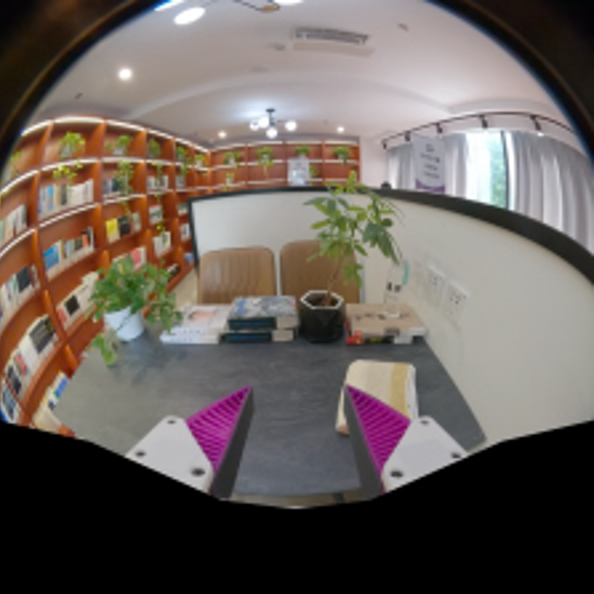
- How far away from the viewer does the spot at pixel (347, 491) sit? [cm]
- 28.6 centimeters or so.
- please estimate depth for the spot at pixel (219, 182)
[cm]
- Depth: 433.4 centimeters.
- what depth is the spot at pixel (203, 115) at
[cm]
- Its depth is about 215.7 centimeters.
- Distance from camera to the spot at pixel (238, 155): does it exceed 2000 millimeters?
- Yes
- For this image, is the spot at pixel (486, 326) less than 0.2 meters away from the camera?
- No
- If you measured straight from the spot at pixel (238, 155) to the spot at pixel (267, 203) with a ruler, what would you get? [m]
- They're about 3.553 meters apart.
